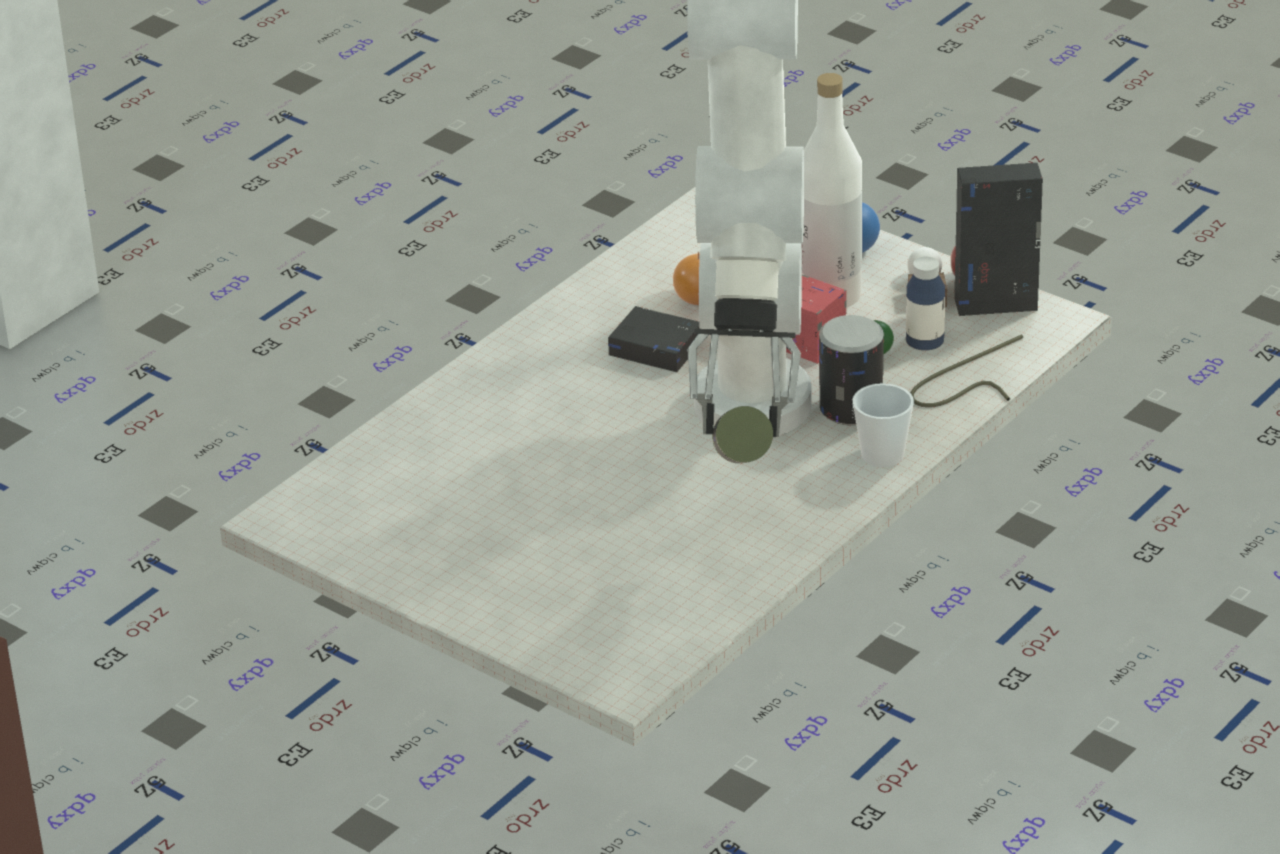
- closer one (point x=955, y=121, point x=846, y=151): Point x=846, y=151.
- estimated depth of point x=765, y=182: 3.83 m.
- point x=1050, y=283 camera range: 5.71 m.
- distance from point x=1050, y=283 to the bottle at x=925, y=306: 1.50 m.
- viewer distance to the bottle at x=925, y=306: 4.25 m.
